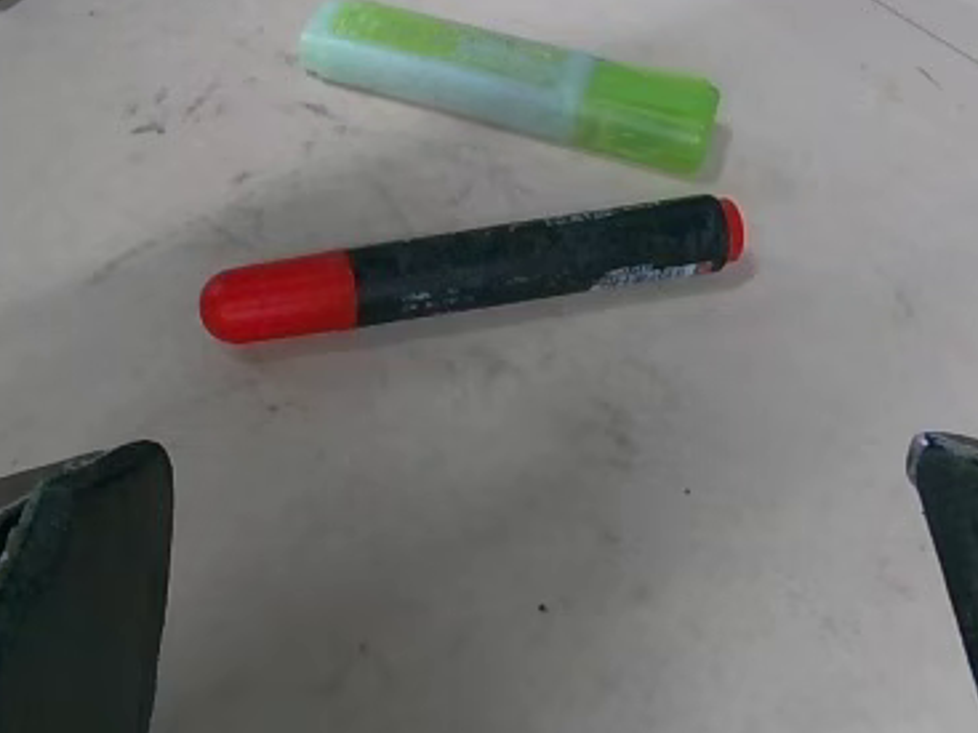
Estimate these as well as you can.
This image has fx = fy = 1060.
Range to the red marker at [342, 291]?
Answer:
Roughly 21.7 centimeters.
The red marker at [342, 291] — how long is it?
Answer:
Roughly 11.9 centimeters.
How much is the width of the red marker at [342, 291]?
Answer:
Roughly 1.6 centimeters.
